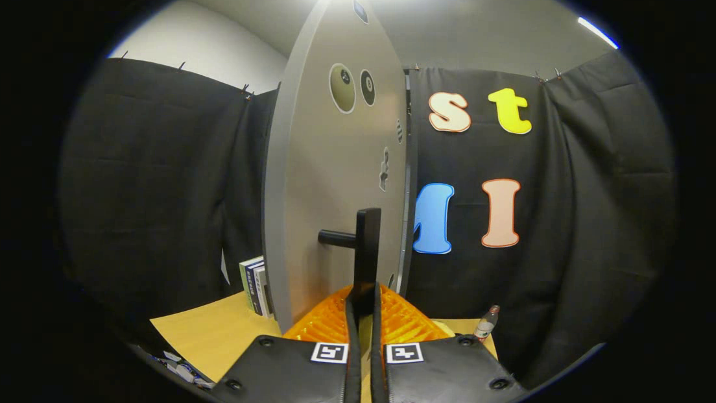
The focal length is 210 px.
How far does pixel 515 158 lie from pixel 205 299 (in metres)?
1.79

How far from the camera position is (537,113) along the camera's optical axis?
0.62m

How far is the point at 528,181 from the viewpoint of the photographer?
2.165 feet

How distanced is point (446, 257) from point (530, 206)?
43.7cm

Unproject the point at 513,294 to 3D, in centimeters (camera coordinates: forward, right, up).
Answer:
(65.2, 66.8, -47.1)

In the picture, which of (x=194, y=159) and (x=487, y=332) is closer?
(x=487, y=332)

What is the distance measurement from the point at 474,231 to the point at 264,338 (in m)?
0.85

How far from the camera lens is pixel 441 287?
78.4cm

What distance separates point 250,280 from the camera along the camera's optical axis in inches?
26.33

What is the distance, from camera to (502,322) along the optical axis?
2.141 ft

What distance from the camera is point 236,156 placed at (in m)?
1.06

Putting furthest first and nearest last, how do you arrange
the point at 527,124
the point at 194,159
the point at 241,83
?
the point at 241,83, the point at 194,159, the point at 527,124

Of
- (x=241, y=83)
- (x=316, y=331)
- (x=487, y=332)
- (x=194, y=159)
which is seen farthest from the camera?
(x=241, y=83)

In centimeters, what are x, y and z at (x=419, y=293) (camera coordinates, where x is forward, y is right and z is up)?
(81.3, 26.3, -45.8)

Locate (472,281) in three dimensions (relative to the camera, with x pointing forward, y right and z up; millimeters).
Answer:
(739, 474, -386)

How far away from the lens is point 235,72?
1159mm

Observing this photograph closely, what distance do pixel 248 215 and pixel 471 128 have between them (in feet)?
3.91

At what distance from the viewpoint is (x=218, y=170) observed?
100.7 cm

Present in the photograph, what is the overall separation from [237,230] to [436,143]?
113.5 centimetres

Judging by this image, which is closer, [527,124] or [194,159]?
[527,124]

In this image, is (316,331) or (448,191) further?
(448,191)

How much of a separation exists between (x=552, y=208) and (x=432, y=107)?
73.2 cm

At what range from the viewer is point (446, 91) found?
79.5 cm
